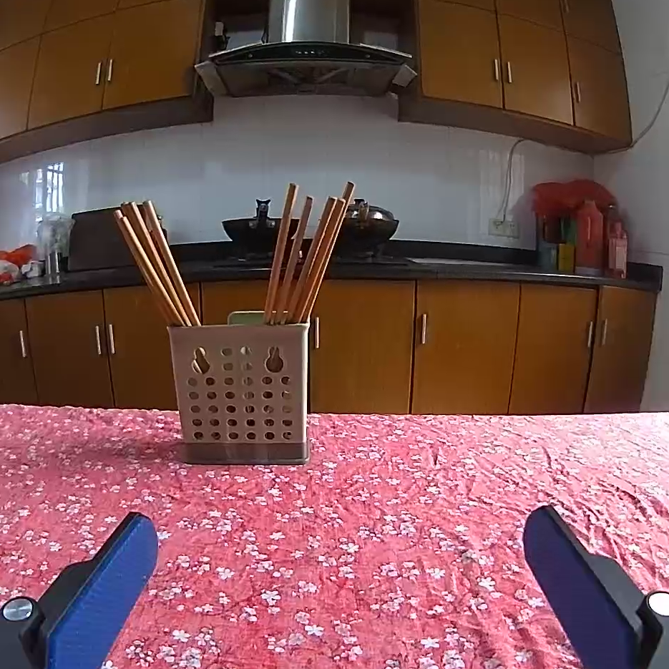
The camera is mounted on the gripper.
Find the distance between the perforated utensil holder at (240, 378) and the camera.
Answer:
The z-distance from the camera to the perforated utensil holder at (240, 378) is 40.2 cm.
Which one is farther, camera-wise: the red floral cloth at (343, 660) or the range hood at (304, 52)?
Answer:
Comparing the red floral cloth at (343, 660) with the range hood at (304, 52), the object at greater depth is the range hood.
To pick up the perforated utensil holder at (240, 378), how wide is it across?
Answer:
For the perforated utensil holder at (240, 378), the width is 12.5 cm.
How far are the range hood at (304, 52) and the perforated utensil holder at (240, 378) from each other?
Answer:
Measured in 3D, the distance from the range hood at (304, 52) to the perforated utensil holder at (240, 378) is 154.9 cm.
